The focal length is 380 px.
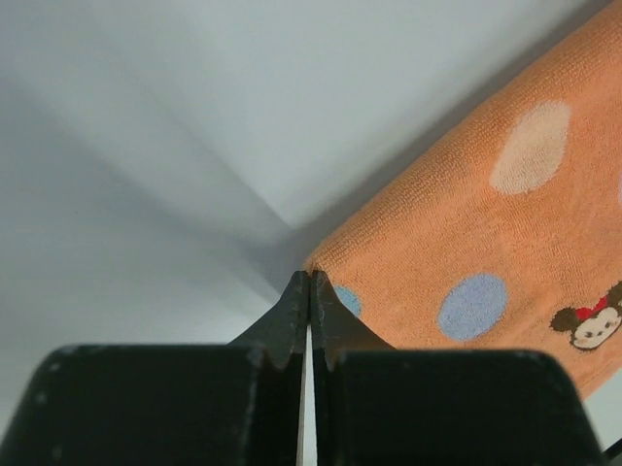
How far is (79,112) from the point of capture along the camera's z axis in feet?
0.362

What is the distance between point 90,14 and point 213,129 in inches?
1.72

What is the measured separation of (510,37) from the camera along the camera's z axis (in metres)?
0.136

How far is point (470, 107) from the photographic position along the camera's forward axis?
5.70 inches

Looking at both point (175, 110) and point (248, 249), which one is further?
point (248, 249)

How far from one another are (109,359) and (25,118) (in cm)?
10.9

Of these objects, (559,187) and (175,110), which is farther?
(559,187)

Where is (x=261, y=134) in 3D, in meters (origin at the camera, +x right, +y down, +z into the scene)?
(-0.015, -0.033, 0.129)

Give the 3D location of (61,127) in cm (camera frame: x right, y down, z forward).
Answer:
(-7.3, -3.0, 11.1)

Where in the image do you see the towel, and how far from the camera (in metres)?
(505, 243), 0.153 metres

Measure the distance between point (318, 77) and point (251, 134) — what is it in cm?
3.0

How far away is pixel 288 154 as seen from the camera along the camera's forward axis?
134 millimetres

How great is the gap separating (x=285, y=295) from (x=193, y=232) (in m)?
0.048

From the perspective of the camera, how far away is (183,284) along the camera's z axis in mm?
146

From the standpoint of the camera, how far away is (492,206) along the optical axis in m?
0.143

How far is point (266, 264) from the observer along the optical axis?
152 mm

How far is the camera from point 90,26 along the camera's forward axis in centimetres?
10.2
